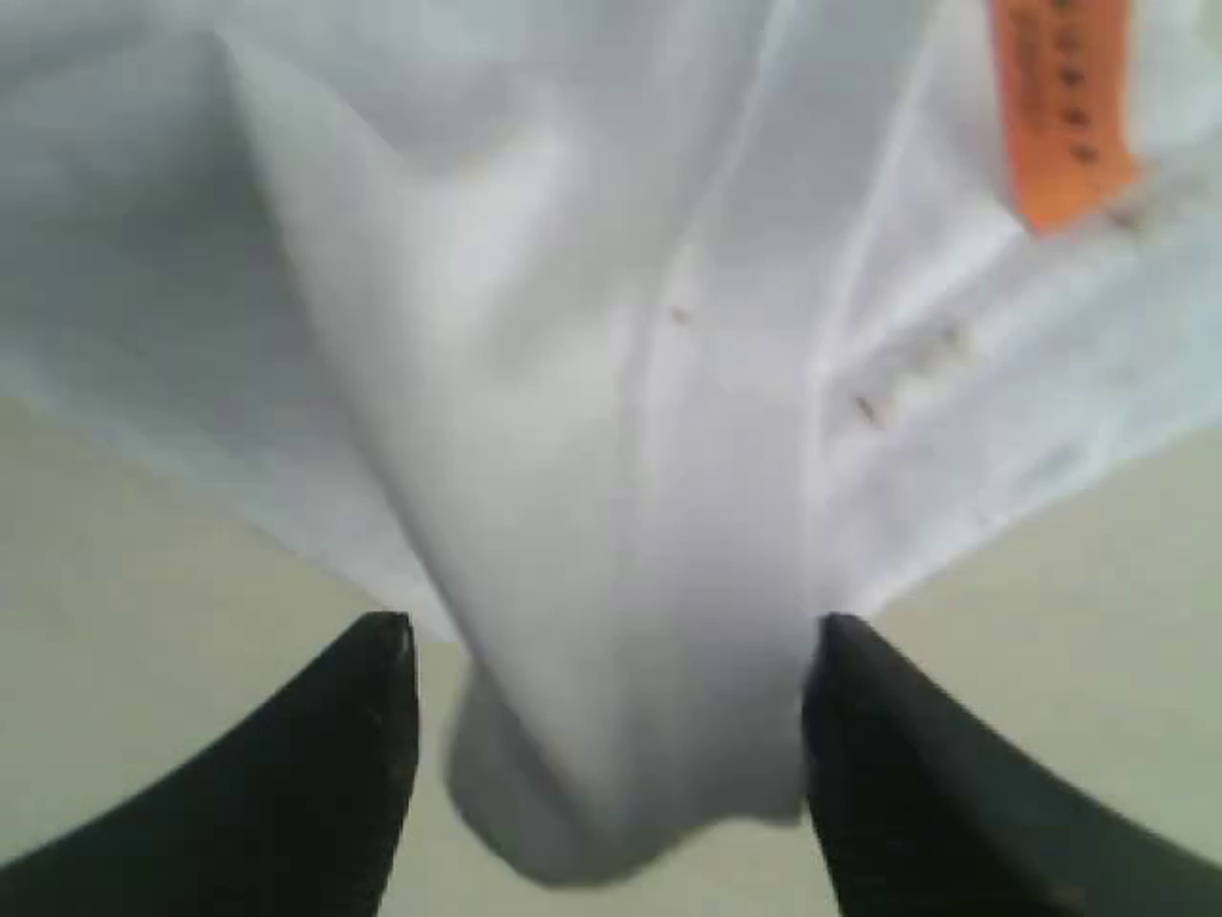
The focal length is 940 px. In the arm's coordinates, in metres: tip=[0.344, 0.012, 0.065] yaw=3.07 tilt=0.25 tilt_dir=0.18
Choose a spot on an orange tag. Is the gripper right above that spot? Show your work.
Orange tag: pixel (1058, 48)
Going straight down, the gripper lands at: (696, 427)
Error right in the image ≈ 0.052 m
Error up in the image ≈ 0.073 m
Image right, in the arm's axes = (cos(yaw), sin(yaw)) = (cos(3.07), sin(3.07)) = (-0.997, 0.072)
Image up, in the arm's axes = (-sin(yaw), cos(yaw)) = (-0.072, -0.997)
Move = error right × image right + error up × image up = 0.052 × (-0.997, 0.072) + 0.073 × (-0.072, -0.997) = (-0.057, -0.069) m
Goal = tip + move = (0.344, 0.012) + (-0.057, -0.069) = (0.287, -0.057) m
Length of the move = √((-0.057)² + (-0.069)²) = 0.089 m
Lined up (within 0.02 m)? 0.089 ≥ 0.02, so no
